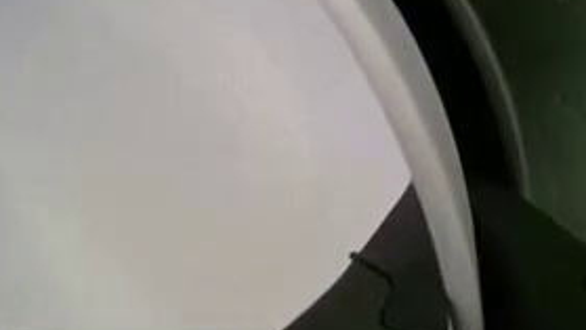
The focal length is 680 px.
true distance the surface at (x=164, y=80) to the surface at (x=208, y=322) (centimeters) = 5.0
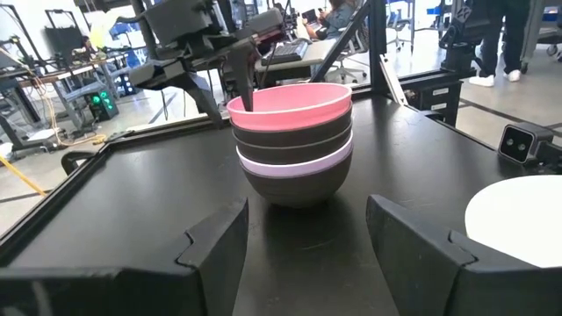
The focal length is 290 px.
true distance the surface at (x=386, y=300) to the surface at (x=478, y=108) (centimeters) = 299.0
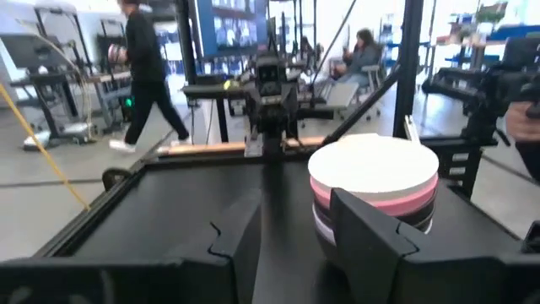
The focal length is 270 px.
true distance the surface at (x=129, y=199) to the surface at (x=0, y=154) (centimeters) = 439.2
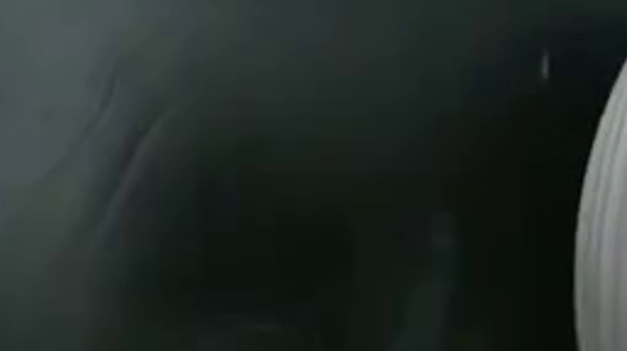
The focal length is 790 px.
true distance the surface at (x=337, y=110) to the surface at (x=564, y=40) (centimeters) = 5.1
